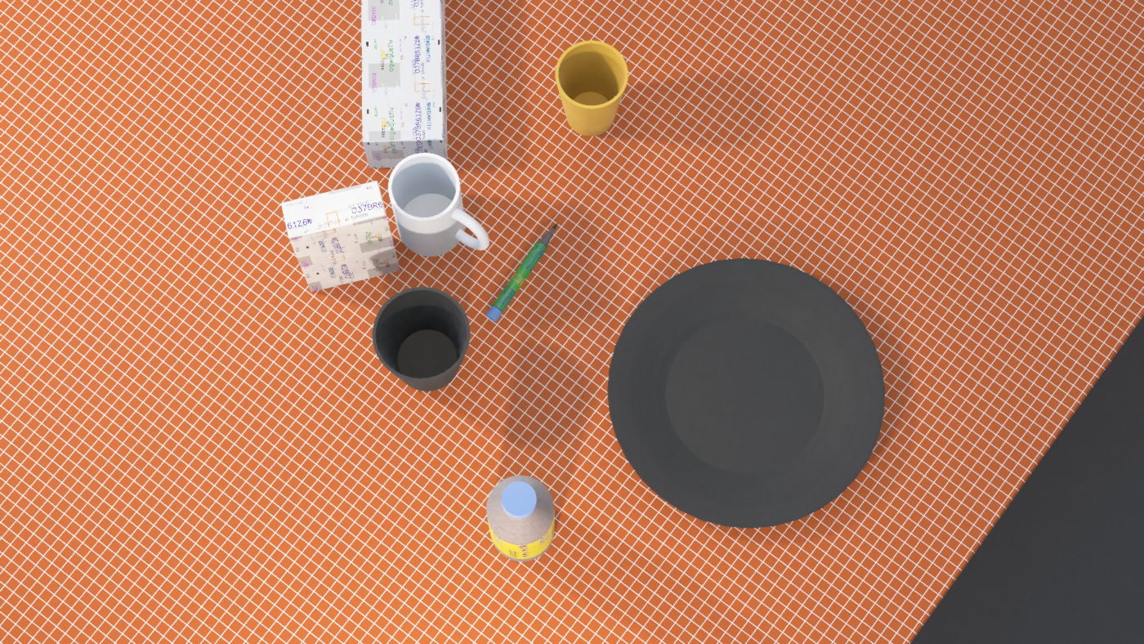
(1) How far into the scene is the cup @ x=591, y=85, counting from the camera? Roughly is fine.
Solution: 2.1 m
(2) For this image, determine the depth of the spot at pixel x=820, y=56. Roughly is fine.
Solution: 2.1 m
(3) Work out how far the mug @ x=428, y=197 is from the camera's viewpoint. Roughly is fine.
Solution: 2.1 m
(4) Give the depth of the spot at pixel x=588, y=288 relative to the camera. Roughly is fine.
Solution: 2.0 m
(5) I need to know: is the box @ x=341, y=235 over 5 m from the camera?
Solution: no
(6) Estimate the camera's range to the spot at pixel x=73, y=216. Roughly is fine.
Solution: 2.1 m
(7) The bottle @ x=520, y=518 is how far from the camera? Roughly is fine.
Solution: 1.8 m
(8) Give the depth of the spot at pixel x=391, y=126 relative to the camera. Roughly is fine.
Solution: 2.0 m
